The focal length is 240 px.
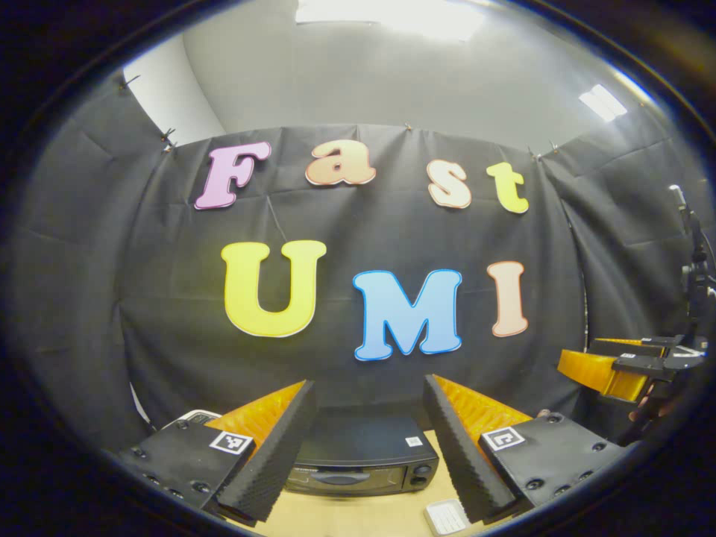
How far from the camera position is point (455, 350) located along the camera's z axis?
2.309ft

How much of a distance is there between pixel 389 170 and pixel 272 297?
0.67 m

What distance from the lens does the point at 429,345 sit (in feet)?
2.30

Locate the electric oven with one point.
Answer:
(363, 456)

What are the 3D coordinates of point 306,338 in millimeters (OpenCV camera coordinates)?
(-157, 237, 678)

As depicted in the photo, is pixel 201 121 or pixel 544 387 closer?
pixel 544 387

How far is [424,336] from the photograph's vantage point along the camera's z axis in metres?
0.72

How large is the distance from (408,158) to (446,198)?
0.25 meters

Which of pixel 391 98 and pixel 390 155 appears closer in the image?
pixel 390 155

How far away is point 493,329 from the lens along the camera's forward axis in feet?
2.38

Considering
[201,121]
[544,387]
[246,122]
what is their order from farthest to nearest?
[246,122], [201,121], [544,387]

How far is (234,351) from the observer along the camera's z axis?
64.1cm

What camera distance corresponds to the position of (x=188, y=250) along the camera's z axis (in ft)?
2.28

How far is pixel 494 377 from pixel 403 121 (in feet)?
7.89

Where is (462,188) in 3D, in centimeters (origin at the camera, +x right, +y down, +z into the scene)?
(41.7, -37.0, 84.9)

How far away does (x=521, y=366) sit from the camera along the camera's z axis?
0.70 meters

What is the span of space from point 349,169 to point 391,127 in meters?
0.37

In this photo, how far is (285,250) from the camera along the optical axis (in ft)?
2.38
